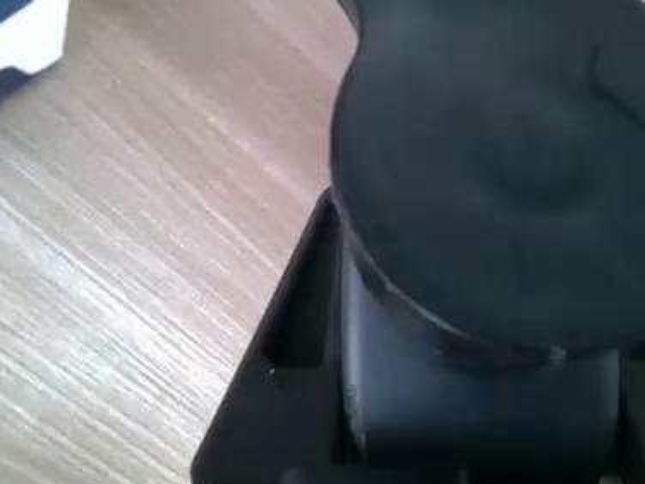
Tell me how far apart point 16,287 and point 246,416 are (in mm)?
272

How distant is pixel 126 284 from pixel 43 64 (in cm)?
13.0

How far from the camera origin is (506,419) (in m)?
0.067

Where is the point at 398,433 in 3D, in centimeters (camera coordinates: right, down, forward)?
(1.0, 2.3, 6.9)

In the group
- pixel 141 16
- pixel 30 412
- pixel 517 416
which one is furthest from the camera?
pixel 141 16

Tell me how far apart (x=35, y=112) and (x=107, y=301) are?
119 mm

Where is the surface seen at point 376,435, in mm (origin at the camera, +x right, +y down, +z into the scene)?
(7, 24, 69)

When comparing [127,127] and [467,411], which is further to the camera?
[127,127]

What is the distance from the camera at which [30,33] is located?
297 millimetres

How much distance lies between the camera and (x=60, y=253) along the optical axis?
326 mm

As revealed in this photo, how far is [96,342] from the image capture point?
1.048ft

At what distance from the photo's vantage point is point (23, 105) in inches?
13.51

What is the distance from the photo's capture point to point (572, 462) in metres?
0.069

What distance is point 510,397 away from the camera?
66 millimetres

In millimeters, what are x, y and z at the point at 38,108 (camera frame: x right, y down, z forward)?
(-164, -78, 347)

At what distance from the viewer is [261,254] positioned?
0.386 m

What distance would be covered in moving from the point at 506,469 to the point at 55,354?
0.287 m

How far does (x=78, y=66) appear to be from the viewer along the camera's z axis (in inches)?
14.52

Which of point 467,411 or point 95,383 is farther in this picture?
point 95,383

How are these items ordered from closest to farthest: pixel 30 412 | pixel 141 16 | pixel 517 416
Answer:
pixel 517 416
pixel 30 412
pixel 141 16

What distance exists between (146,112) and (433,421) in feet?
1.172

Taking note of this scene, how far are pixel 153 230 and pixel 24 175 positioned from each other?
0.073 meters

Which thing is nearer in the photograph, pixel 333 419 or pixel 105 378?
pixel 333 419
